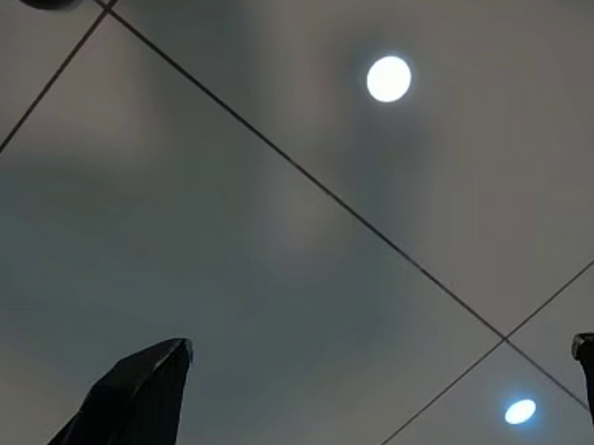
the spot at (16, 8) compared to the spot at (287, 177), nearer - the spot at (16, 8)
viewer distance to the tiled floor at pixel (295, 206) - 67.8 cm
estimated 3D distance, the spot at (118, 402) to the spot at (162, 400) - 1.3 cm
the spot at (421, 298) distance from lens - 76.7 cm
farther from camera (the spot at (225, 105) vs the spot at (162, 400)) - the spot at (225, 105)
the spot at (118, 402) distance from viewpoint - 8.4 cm
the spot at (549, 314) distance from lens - 80.8 cm
